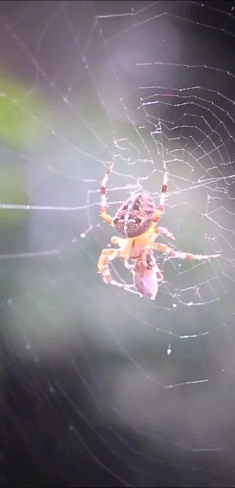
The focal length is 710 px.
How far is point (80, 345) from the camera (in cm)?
16.0
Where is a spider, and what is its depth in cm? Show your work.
Location: (138, 238)
Edges: (112, 163), (148, 298)
Apparent size = √((148 − 112)² + (298 − 163)²) = 140 px
Real size ≈ 2.8 cm
Distance from the camera = focal length × real size ÷ apparent size = 710 × 2.8 ÷ 140 = 14.2 cm
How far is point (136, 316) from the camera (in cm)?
16.4
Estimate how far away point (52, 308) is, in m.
0.157
